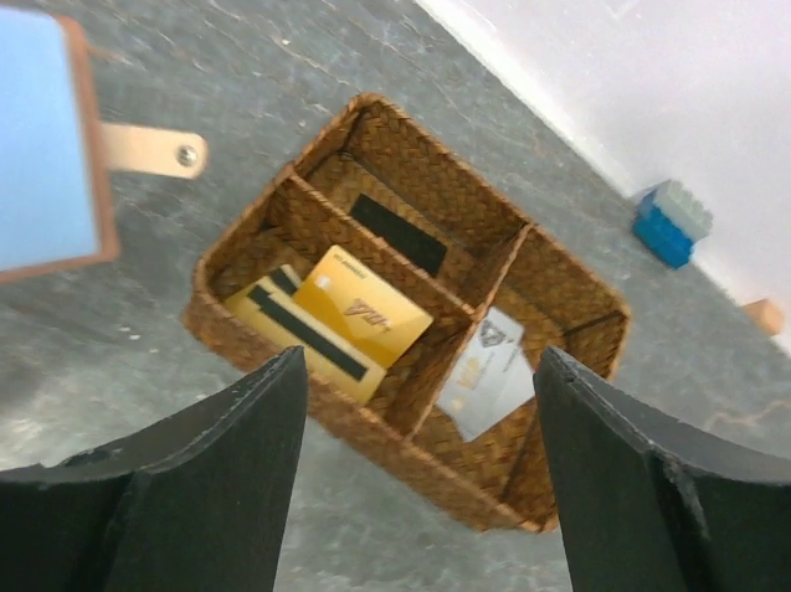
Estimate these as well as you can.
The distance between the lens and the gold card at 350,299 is 36.8 cm.
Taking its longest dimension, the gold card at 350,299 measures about 8.5 cm.
